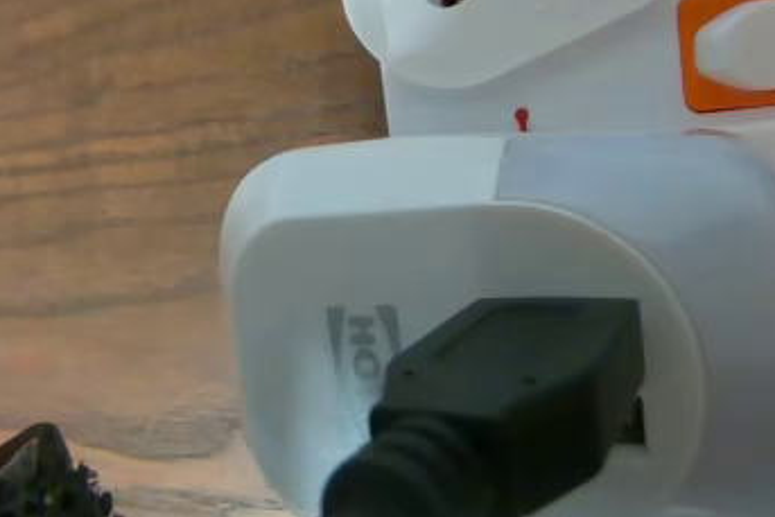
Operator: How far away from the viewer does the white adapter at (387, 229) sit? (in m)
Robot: 0.077
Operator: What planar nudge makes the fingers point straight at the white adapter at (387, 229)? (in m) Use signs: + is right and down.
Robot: (0.001, -0.036)
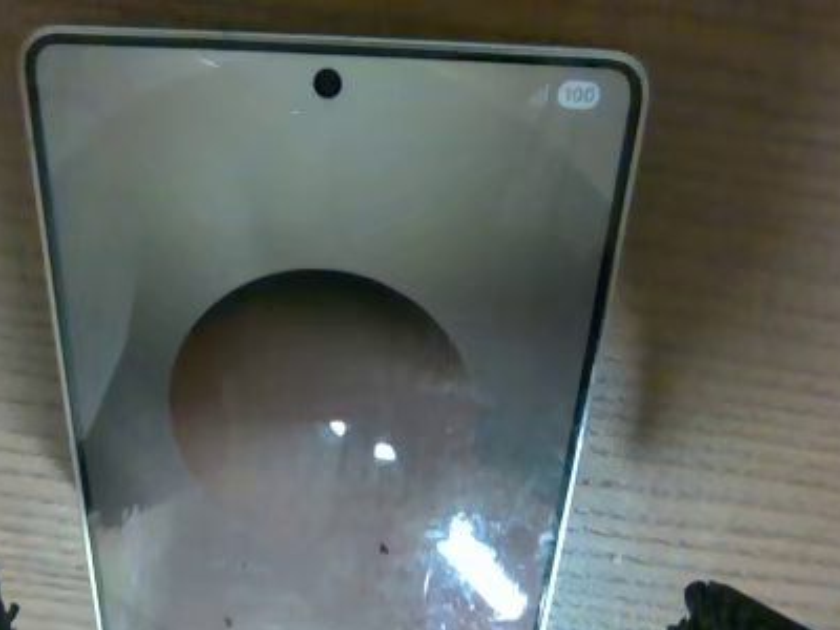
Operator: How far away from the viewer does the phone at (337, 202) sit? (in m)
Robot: 0.093
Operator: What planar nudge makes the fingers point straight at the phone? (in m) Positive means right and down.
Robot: (-0.003, -0.053)
